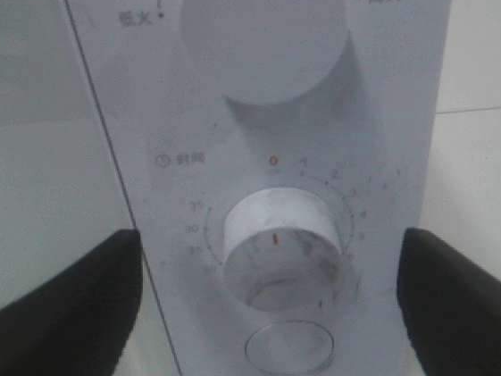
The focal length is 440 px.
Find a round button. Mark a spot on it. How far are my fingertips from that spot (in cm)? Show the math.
Where the fingertips would meet: pixel (272, 260), depth: about 12.0 cm
Round button: pixel (290, 346), depth: about 17.9 cm
Ahead = object depth - fingertip depth = 17.9 - 12.0 = 5.9 cm
Right of the fingertips: about 0.7 cm
Down from the fingertips: about 4.9 cm
Total distance = sqrt(ahead^2 + right^2 + down^2) = sqrt(5.9^2 + 0.7^2 + 4.9^2) = 7.7 cm
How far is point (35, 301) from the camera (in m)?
0.08
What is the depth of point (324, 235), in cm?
12.8
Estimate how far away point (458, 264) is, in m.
0.10
